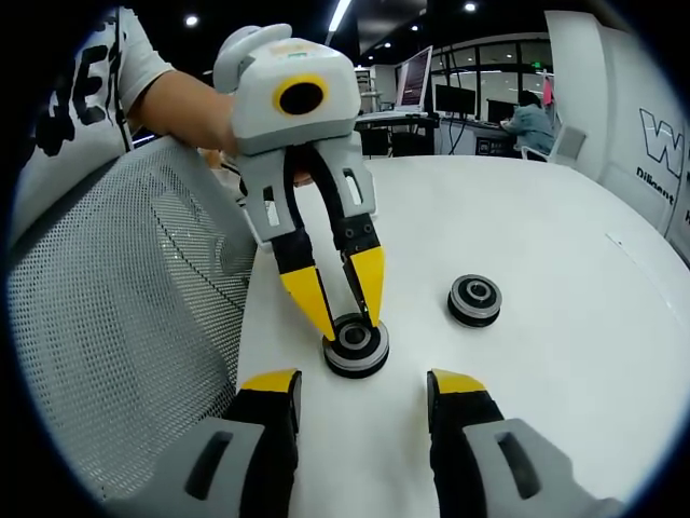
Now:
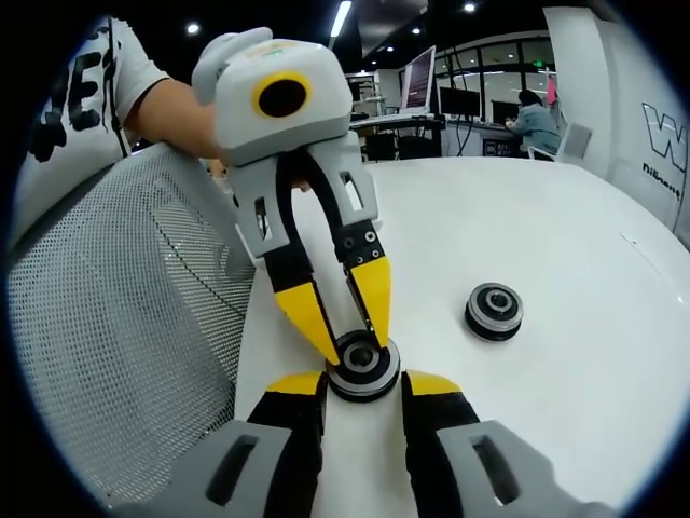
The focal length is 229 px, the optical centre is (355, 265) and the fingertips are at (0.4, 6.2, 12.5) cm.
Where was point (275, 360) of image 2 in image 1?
[274, 340]
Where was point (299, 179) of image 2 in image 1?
[301, 172]
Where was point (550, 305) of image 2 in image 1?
[529, 297]
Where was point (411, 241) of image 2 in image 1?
[402, 233]
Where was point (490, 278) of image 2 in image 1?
[471, 271]
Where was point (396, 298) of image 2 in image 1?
[387, 284]
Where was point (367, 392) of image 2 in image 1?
[359, 367]
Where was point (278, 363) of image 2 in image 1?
[277, 342]
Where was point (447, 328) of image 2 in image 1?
[431, 313]
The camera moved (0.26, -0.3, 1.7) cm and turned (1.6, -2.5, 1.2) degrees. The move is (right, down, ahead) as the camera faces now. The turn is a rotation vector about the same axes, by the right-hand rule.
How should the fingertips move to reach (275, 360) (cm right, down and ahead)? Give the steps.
Same point in image 1: (274, 340)
Lens distortion: too large to triangulate
Depth by eye ≈ 14.0 cm
Right of the camera ≈ -5.5 cm
Down from the camera ≈ 6.5 cm
Offset = (right, down, depth) - fingertips = (-5.5, 6.5, 14.0) - (0.4, 6.2, 12.5) = (-5.9, 0.3, 1.5) cm
Would the fingertips close on that exact spot? no
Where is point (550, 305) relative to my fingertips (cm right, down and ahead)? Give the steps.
Same point in image 1: (529, 297)
Lens distortion: too large to triangulate
Depth by eye ≈ 13.5 cm
Right of the camera ≈ 16.0 cm
Down from the camera ≈ 3.3 cm
Offset = (right, down, depth) - fingertips = (16.0, 3.3, 13.5) - (0.4, 6.2, 12.5) = (15.6, -2.9, 1.0) cm
Would the fingertips close on that exact spot? no
